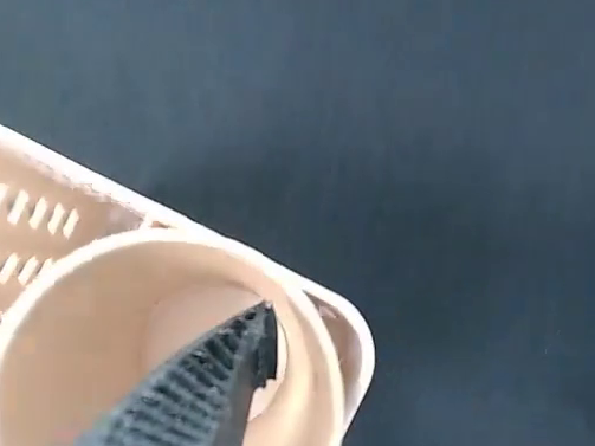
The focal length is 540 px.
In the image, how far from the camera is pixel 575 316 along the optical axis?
0.972ft

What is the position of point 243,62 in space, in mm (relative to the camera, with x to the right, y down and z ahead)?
(-30, -89, 298)

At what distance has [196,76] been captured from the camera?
0.297 m

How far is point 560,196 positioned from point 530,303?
0.062 metres

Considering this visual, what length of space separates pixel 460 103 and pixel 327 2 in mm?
93

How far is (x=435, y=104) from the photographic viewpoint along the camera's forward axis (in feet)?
0.977

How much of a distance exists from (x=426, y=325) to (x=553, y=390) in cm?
8.0

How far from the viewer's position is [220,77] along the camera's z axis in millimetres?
298

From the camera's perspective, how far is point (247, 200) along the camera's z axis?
0.293m

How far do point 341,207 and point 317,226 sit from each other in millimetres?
17

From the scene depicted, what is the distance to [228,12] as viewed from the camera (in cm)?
29.9

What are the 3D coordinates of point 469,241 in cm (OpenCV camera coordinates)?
(9.6, 1.1, 29.7)

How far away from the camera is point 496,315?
29.6 cm

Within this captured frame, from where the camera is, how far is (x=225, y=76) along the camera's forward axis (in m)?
0.298

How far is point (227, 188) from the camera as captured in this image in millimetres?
293

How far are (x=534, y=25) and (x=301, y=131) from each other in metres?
0.144

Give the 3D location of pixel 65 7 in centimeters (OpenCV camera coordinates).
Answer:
(-12.5, -11.7, 29.8)

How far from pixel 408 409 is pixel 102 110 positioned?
23.3 cm
